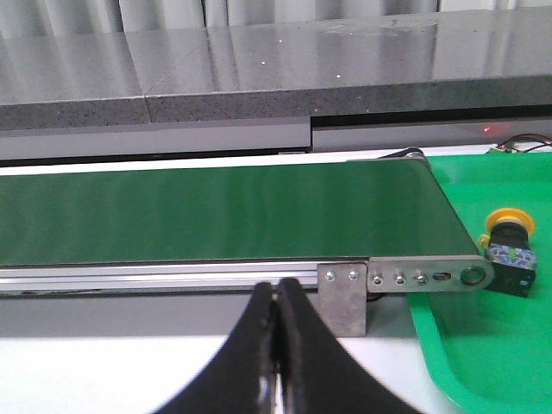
**Question:** Now find how far point column 47, row 27 is from point column 132, row 18. I need it in mm.
**Answer:** 248 millimeters

**Question:** Depth of point column 47, row 27 from the viewer (mm)?
**Answer:** 1159 millimeters

**Question:** How far apart are point column 14, row 154 and point column 50, row 275 in real space, point to point (mm)?
**Answer:** 405 millimeters

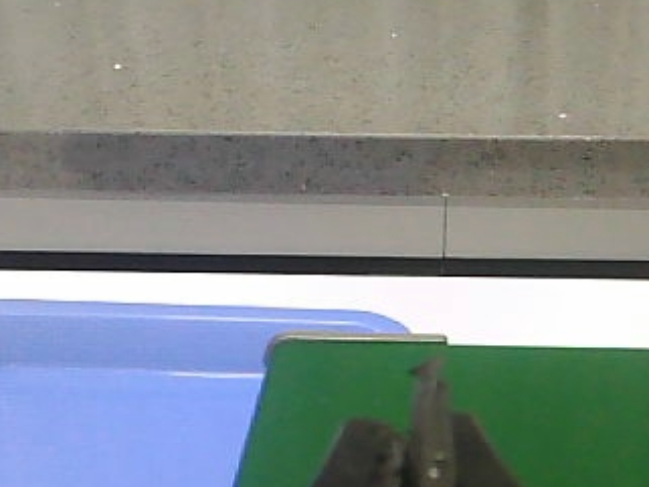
**Question:** Now find how far point column 243, row 180 is from point column 326, row 75. I need it in mm.
**Answer:** 114 millimeters

**Question:** Depth of point column 498, row 285 from the viewer (mm)?
**Answer:** 597 millimeters

**Question:** How far apart are point column 520, row 95 and point column 261, row 207 in real space, point to point (mm)?
**Answer:** 177 millimeters

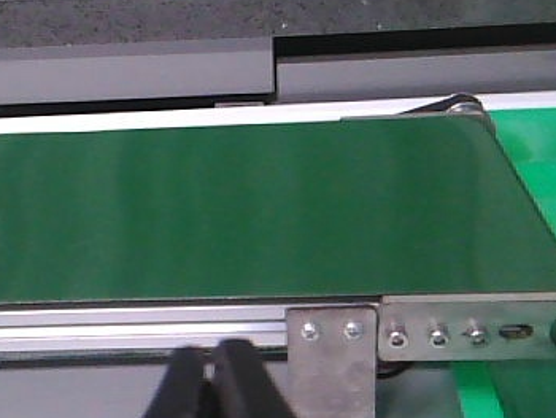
**Question:** Now find how far point column 108, row 64 is from point column 391, row 318. I need it in mm.
**Answer:** 370 millimeters

**Question:** Depth of point column 388, row 409 from the viewer (mm)?
**Answer:** 340 millimeters

**Question:** How far apart are point column 388, row 409 and point column 116, row 315 in real space, point to point (mm)?
**Answer:** 125 millimeters

